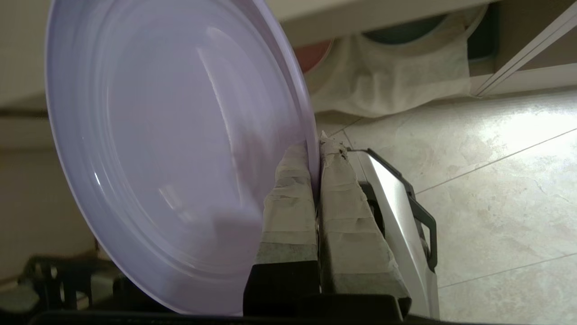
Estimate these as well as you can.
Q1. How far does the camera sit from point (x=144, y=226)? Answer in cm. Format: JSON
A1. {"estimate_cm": 20.6}

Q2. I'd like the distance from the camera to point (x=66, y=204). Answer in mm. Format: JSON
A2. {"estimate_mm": 1555}

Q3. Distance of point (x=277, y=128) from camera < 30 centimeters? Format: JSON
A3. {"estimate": true}

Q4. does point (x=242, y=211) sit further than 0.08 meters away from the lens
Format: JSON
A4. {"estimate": true}

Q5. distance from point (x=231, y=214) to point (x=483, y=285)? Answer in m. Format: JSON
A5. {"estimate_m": 1.053}

